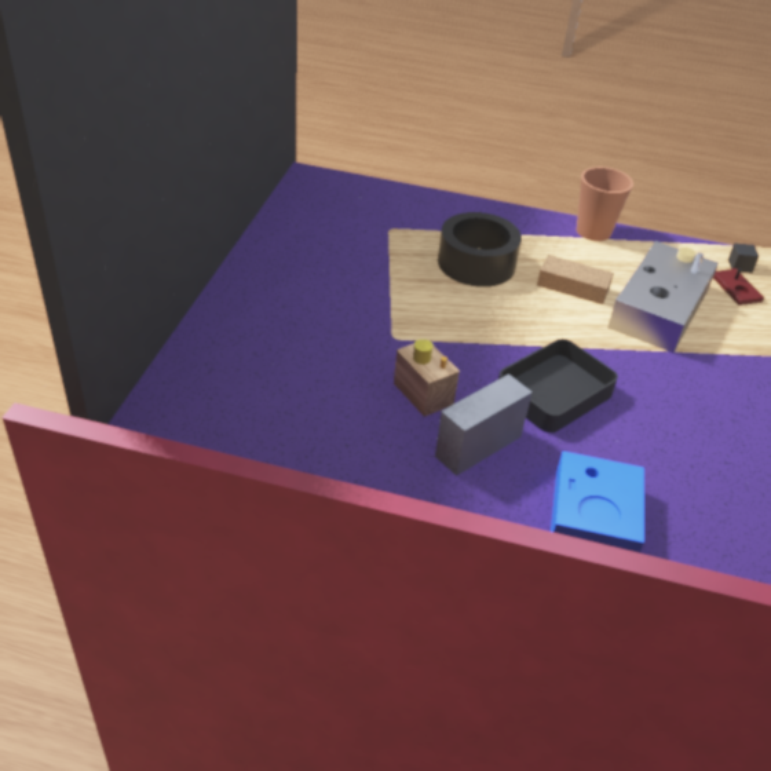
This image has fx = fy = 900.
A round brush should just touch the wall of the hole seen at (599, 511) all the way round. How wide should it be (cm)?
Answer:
4.1
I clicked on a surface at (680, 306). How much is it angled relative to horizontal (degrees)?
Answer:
0
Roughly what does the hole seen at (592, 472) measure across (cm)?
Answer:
1.4
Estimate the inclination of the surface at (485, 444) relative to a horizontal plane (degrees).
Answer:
90
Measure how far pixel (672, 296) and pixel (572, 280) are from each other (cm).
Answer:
12.6
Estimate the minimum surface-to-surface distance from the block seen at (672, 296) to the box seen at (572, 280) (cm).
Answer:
2.1
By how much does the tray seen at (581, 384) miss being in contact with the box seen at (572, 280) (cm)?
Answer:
12.5
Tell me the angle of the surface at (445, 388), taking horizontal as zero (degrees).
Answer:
90
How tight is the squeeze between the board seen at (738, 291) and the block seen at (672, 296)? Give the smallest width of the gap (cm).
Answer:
2.1
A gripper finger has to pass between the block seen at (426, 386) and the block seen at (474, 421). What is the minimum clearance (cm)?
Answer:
4.6
